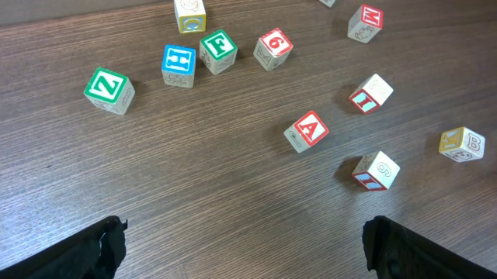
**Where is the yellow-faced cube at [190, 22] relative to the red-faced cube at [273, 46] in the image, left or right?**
left

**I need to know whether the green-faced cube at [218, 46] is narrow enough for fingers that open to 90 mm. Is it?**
yes

